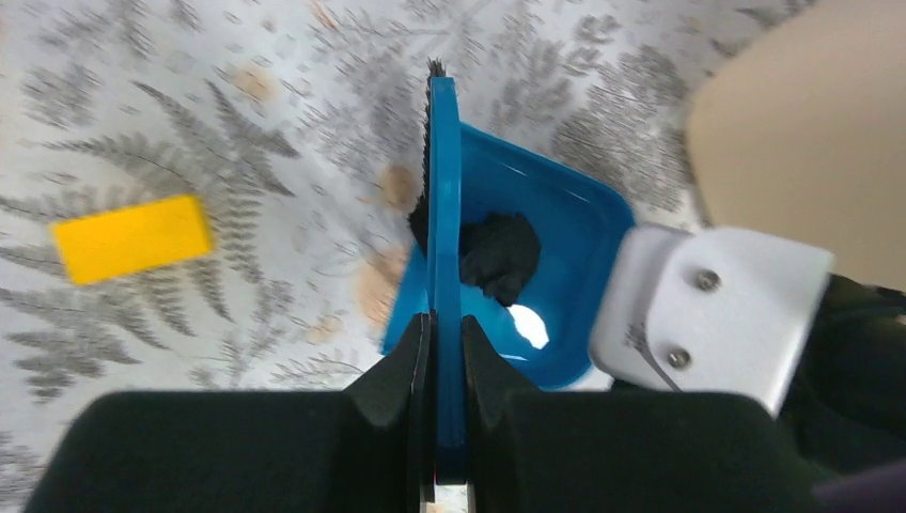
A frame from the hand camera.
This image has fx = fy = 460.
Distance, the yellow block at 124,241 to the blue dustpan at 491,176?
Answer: 17 centimetres
